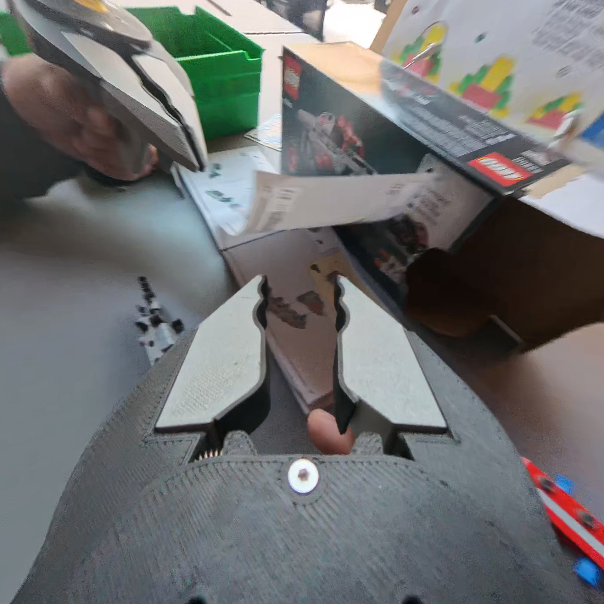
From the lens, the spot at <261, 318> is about 108 millimetres away.
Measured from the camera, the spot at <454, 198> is 175 millimetres away.
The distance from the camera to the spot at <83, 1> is 170 millimetres.
